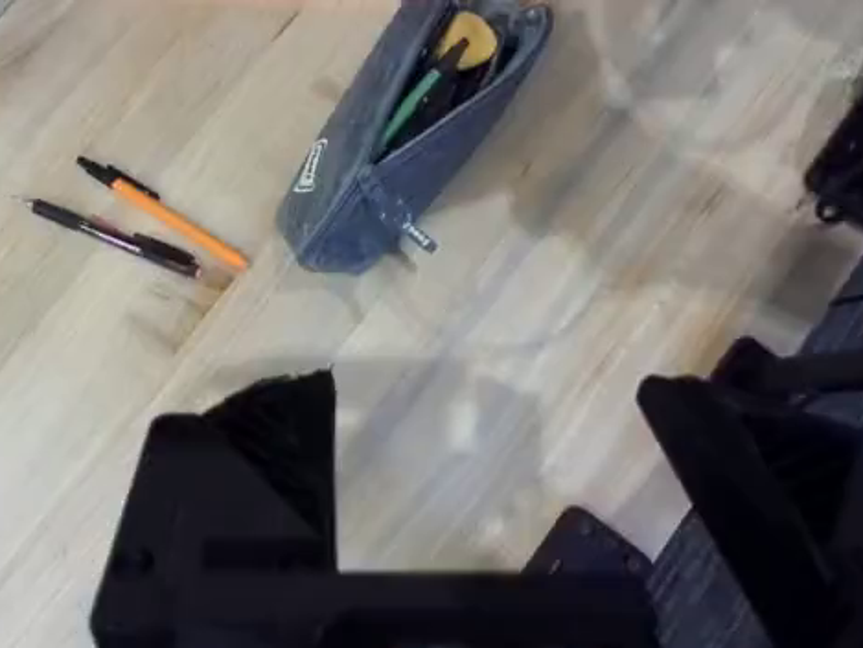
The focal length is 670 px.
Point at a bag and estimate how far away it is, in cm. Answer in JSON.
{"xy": [365, 192], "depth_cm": 40.2}
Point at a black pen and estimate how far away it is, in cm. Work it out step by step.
Position in the image: (151, 249)
Opposite edges: (23, 198), (199, 269)
Apparent size = √((199 − 23)² + (269 − 198)²) = 190 px
True size ≈ 14.0 cm
Distance = focal length × true size / apparent size = 670 × 14.0 / 190 = 49.4 cm
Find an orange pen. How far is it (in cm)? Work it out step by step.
Position in the image: (127, 186)
Opposite edges: (78, 156), (247, 264)
Apparent size = √((247 − 78)² + (264 − 156)²) = 201 px
True size ≈ 14.6 cm
Distance = focal length × true size / apparent size = 670 × 14.6 / 201 = 48.7 cm
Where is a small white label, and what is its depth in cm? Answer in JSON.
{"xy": [308, 177], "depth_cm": 44.6}
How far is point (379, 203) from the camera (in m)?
0.41
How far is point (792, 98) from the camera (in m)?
0.51
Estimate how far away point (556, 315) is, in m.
0.49
